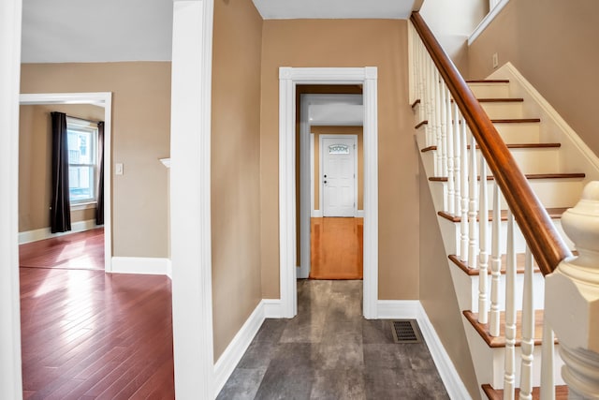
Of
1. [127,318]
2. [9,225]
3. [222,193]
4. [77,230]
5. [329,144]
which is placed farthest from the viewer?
[329,144]

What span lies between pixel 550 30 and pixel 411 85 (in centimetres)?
92

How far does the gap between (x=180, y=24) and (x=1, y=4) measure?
3.21 feet

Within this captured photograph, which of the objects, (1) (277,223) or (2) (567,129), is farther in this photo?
(1) (277,223)

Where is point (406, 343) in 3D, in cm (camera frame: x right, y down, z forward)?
(76, 102, 231)

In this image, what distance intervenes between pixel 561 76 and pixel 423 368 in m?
2.02

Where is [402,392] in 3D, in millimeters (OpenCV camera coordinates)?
(566, 1049, 1775)

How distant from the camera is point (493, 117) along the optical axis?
2383 mm

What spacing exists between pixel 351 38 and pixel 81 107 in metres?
5.94

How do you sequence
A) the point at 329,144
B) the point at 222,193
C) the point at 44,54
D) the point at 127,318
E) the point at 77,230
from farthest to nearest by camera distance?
the point at 329,144 → the point at 77,230 → the point at 44,54 → the point at 127,318 → the point at 222,193

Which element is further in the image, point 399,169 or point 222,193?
point 399,169

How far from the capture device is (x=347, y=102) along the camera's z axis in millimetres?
4117

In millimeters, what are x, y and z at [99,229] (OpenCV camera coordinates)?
(-4184, 608, 6797)

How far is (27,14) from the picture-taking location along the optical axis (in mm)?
2740

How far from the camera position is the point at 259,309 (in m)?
2.63

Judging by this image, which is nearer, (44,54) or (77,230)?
(44,54)

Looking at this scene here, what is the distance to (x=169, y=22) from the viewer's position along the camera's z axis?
2.90 meters

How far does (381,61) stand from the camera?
2.70 metres

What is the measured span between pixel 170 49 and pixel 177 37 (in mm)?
2231

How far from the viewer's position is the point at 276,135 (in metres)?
2.73

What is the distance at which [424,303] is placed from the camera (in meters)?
2.55

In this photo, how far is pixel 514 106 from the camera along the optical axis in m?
2.40

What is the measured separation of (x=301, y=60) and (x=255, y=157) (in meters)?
0.93
